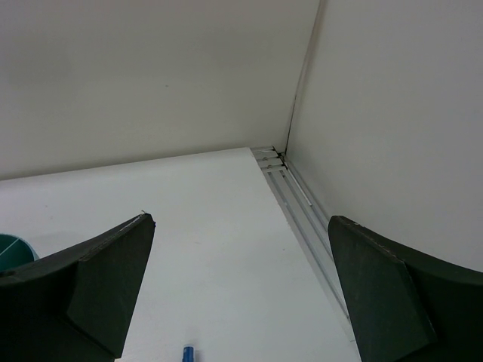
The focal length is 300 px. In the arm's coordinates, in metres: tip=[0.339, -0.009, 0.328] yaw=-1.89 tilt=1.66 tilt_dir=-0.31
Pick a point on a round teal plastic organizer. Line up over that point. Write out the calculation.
Round teal plastic organizer: at (17, 253)
Going straight down, the gripper lands: below the picture
Gap right in the picture ≈ -0.285 m
Gap up in the picture ≈ 0.122 m
Picture right, in the arm's axes = (cos(yaw), sin(yaw)) = (cos(-1.89), sin(-1.89)) = (-0.314, -0.949)
Picture up, in the arm's axes = (-sin(yaw), cos(yaw)) = (0.949, -0.314)
Move = gap right × picture right + gap up × picture up = -0.285 × (-0.314, -0.949) + 0.122 × (0.949, -0.314) = (0.205, 0.232) m
Goal = tip + move = (0.339, -0.009) + (0.205, 0.232) = (0.544, 0.223) m
Length of the move = √(0.205² + 0.232²) = 0.310 m
Already lined up (within 0.02 m)? 0.310 ≥ 0.02, so no
